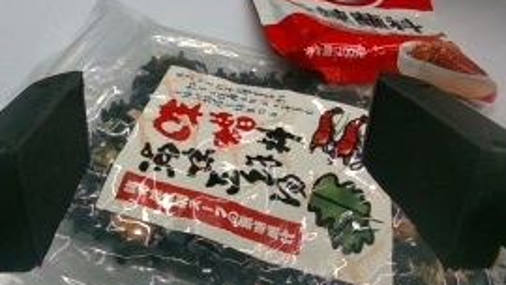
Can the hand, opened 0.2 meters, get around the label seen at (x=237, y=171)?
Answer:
Yes
